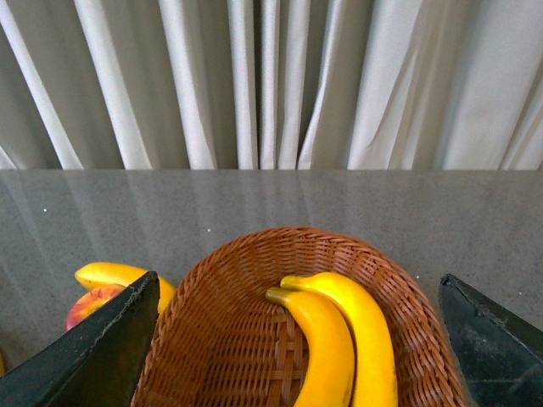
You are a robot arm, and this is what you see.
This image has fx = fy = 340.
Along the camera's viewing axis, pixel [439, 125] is 0.632 metres out.
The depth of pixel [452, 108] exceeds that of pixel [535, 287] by 0.198 metres.
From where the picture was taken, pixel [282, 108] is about 0.608 metres away.
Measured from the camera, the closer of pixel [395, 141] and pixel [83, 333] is pixel [83, 333].
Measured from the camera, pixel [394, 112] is 0.592 metres away.
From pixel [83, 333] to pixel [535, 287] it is 0.499 metres.
